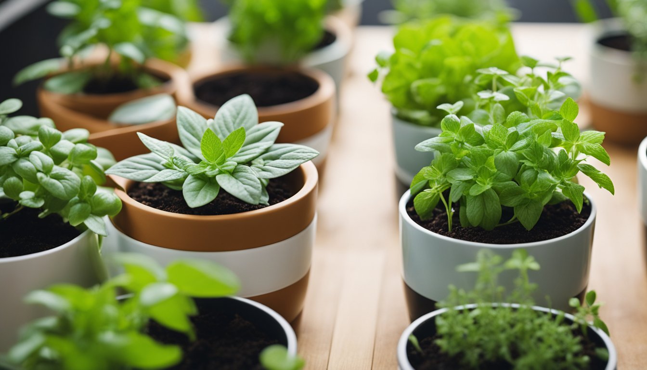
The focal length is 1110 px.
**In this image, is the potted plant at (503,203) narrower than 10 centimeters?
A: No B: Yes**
A

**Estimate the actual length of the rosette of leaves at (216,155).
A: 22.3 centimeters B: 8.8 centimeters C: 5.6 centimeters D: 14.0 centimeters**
D

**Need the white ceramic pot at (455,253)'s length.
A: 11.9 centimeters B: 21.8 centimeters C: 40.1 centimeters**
A

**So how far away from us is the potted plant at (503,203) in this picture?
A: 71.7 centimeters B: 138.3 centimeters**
A

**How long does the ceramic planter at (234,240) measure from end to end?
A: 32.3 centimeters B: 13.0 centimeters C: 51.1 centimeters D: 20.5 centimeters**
B

